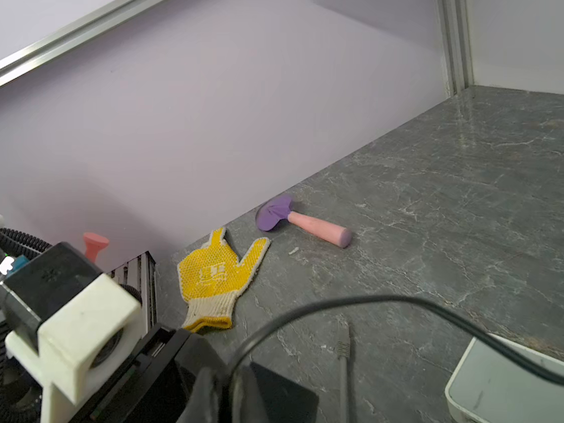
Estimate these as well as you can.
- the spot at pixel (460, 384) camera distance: 30 cm
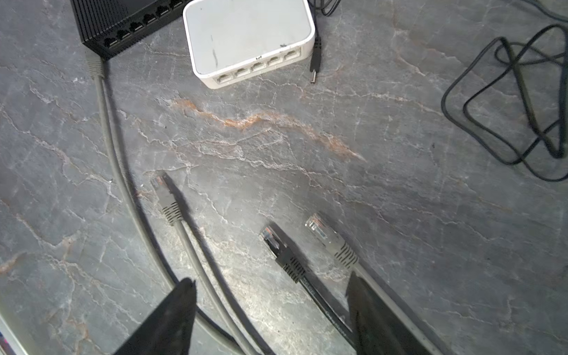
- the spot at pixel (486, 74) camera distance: 18 cm
